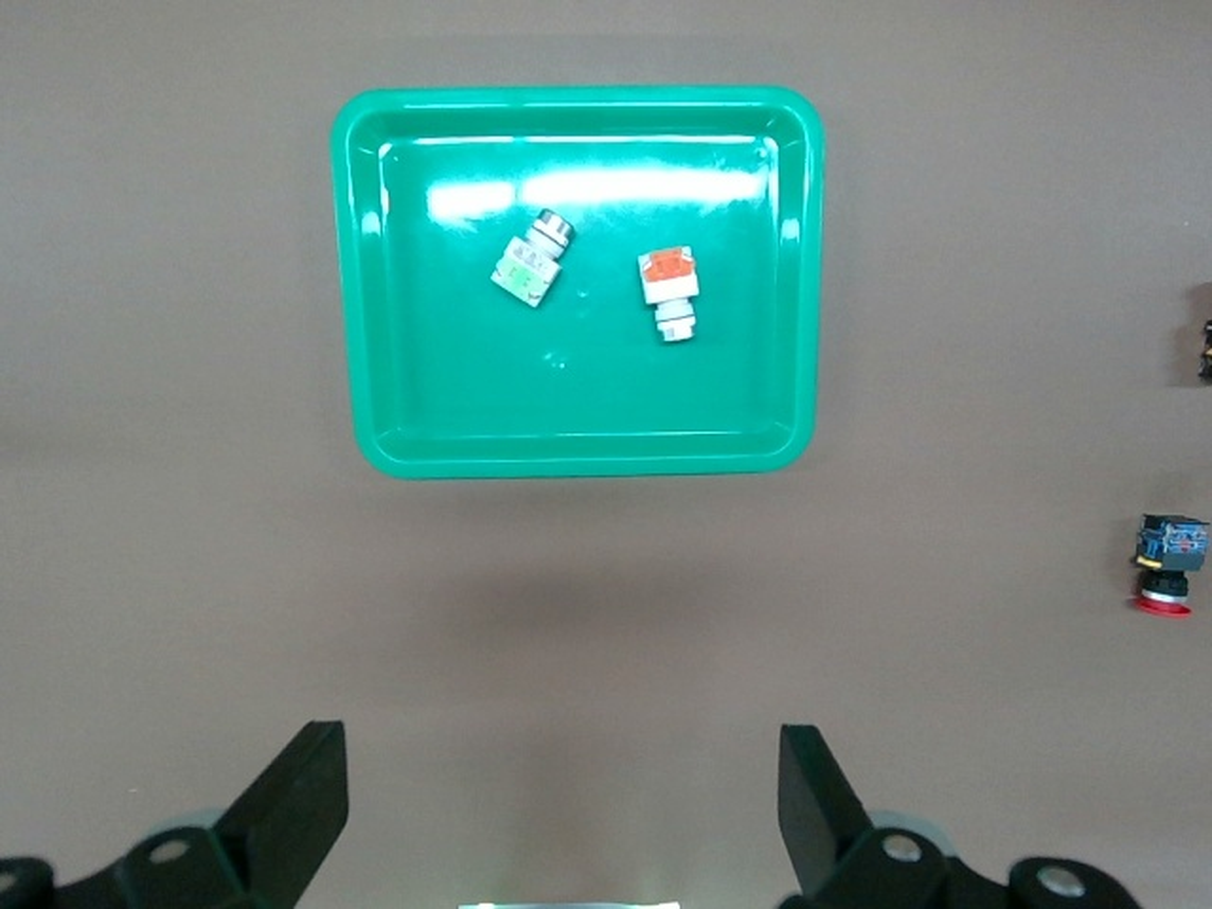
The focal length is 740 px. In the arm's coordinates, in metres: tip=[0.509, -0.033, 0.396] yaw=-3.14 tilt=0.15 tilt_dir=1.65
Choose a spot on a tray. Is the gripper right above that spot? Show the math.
Tray: pixel (578, 455)
Going straight down, the gripper lands at: (591, 421)
Offset right in the picture ≈ -0.009 m
Offset up in the picture ≈ -0.020 m
Picture right, in the arm's axes = (cos(yaw), sin(yaw)) = (cos(-3.14), sin(-3.14)) = (-1.000, -0.002)
Picture up, in the arm's axes = (-sin(yaw), cos(yaw)) = (0.002, -1.000)
Move = offset right * picture right + offset up * picture up = -0.009 * (-1.000, -0.002) + (-0.020) * (0.002, -1.000) = (0.009, 0.020) m
Goal = tip + move = (0.509, -0.033) + (0.009, 0.020) = (0.518, -0.013) m
Distance to move = sqrt(0.009^2 + 0.020^2) = 0.022 m
Lined up (within 0.02 m)? 0.022 >= 0.02, so no
